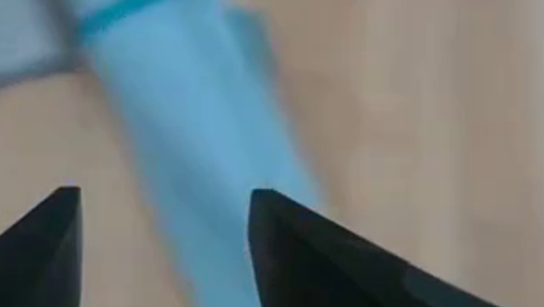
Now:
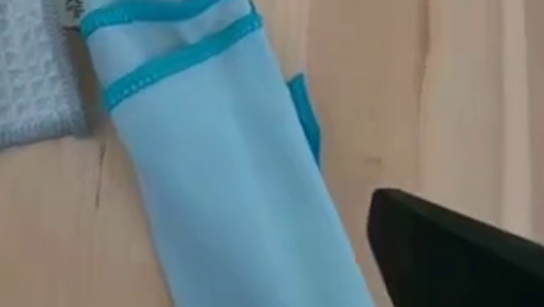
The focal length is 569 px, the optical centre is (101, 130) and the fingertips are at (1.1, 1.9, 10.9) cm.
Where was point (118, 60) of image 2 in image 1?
[91, 0]
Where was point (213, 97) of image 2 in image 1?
[171, 28]
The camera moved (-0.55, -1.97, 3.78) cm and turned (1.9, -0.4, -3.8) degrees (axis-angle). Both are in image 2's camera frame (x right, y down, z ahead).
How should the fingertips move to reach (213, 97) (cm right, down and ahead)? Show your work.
Same point in image 1: (171, 28)
Lens distortion: small
Corrected for the turn = (171, 28) rotated by (-1.9, 0.4, 3.8) degrees = (181, 52)
Shift in y = 52 − 97 = -45 px
Pixels from centre = 52 − 130 = -78 px
Depth = (focal length × move down − pixels from centre × move ahead) ÷ shift = (569 × (-1.97) − (-78) × 3.78) ÷ (-45) = (-1120.93 − (-294.84)) ÷ (-45) = -826.09 ÷ (-45) = 18.4 cm
Right of the camera = (x − centre x) × depth ÷ focal length = (213 − 101) × 18.4 ÷ 569 = 3.6 cm
Down from the camera = (y − centre y) × depth ÷ focal length = (97 − 130) × 18.4 ÷ 569 = -1.1 cm
From the fingertips = (right, down, depth) − fingertips = (3.6, -1.1, 18.4) − (1.1, 1.9, 10.9) = (2.5, -3.0, 7.5) cm
Would closing now pinch that exact spot? no
